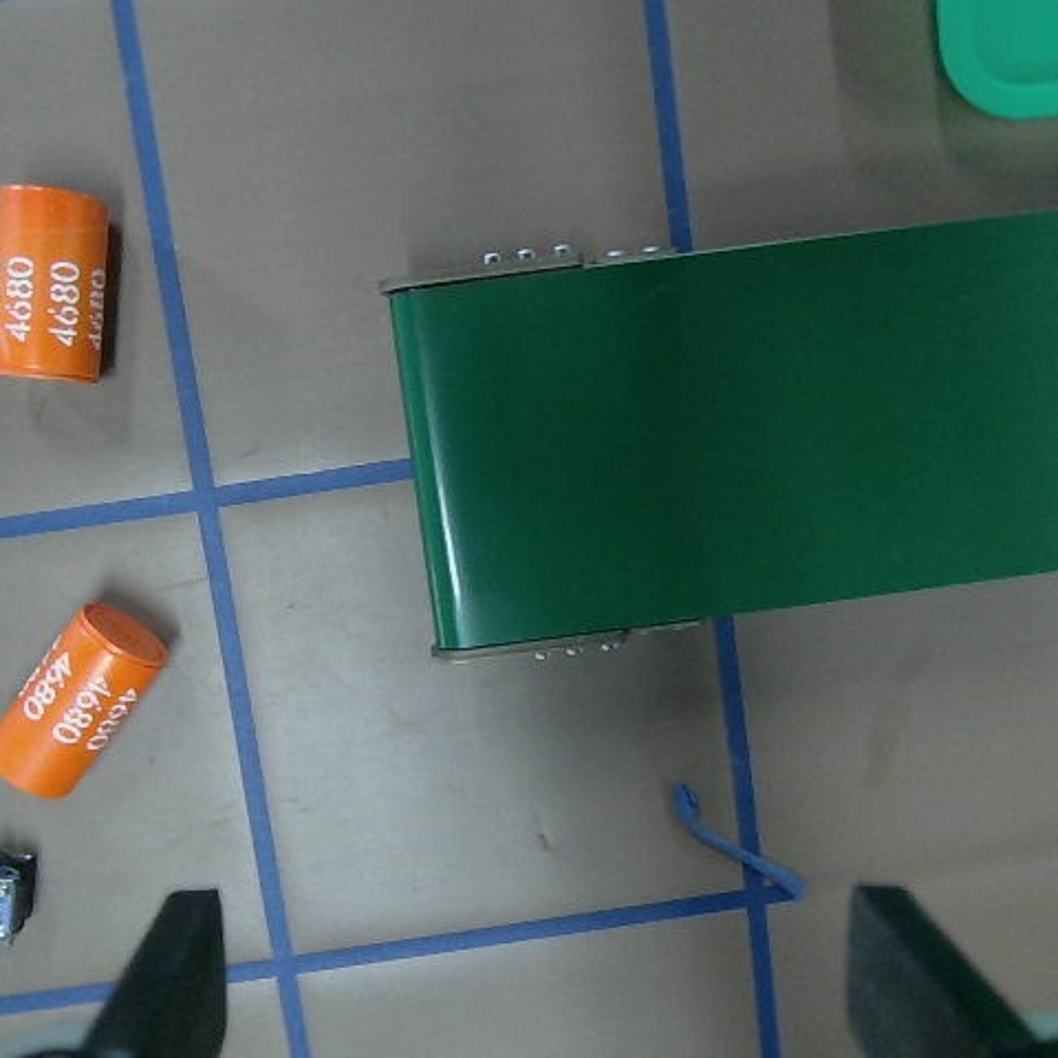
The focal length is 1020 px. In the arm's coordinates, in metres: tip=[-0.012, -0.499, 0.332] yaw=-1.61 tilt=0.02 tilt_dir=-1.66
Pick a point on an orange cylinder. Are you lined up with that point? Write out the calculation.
Orange cylinder: at (82, 693)
Spot straight below the gripper: (477, 605)
Gap right in the image ≈ -0.174 m
Gap up in the image ≈ -0.041 m
Image right, in the arm's axes = (cos(yaw), sin(yaw)) = (cos(-1.61), sin(-1.61)) = (-0.039, -0.999)
Image up, in the arm's axes = (-sin(yaw), cos(yaw)) = (0.999, -0.039)
Move = gap right * image right + gap up * image up = -0.174 * (-0.039, -0.999) + (-0.041) * (0.999, -0.039) = (-0.034, 0.175) m
New position = tip + move = (-0.012, -0.499) + (-0.034, 0.175) = (-0.046, -0.324) m
Distance to move = sqrt((-0.034)^2 + 0.175^2) = 0.178 m
Lined up (within 0.02 m)? 0.178 >= 0.02, so no
